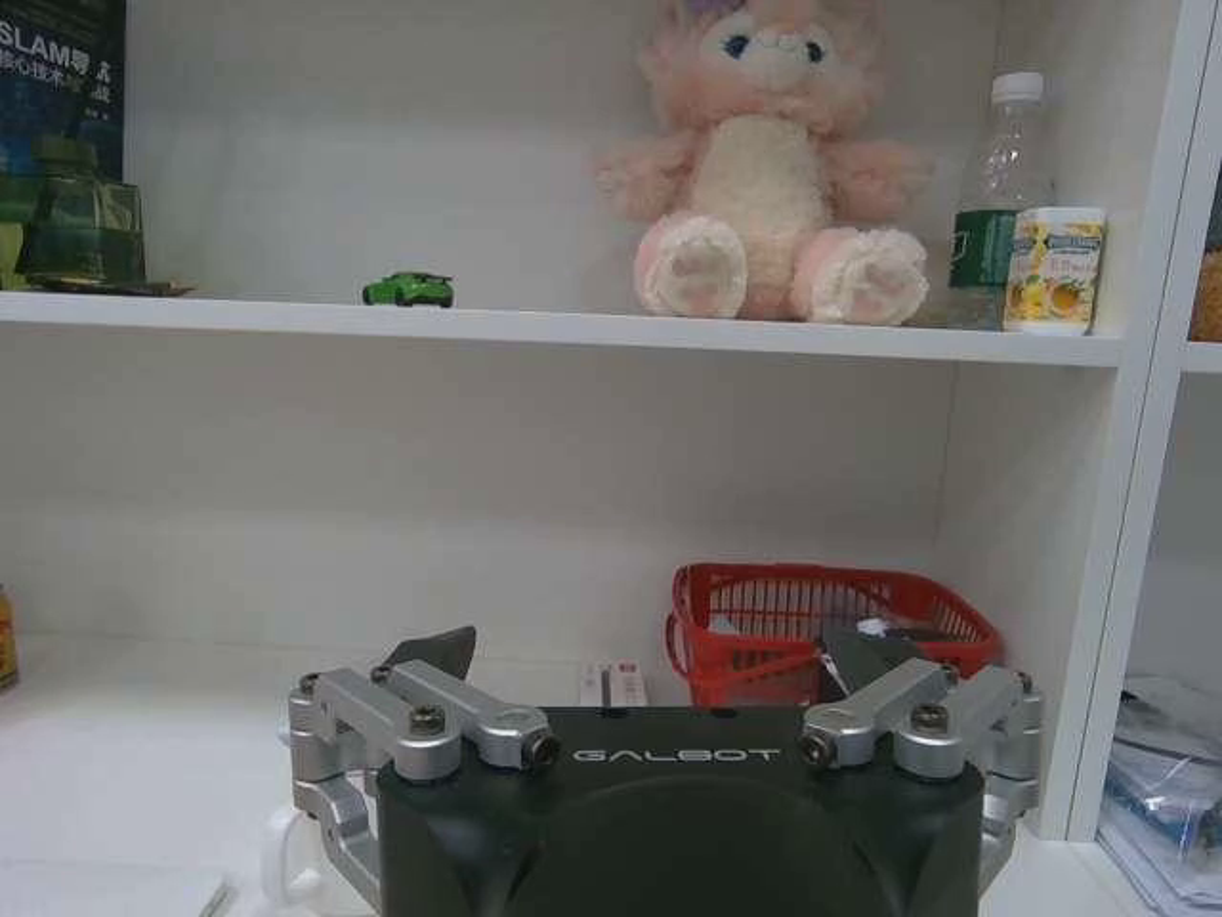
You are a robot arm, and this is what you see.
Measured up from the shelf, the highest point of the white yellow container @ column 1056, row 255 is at 41.7 centimeters.
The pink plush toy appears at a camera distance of 53.8 centimeters.
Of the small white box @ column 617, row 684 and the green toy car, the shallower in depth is the green toy car.
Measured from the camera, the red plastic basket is 72.3 centimeters away.
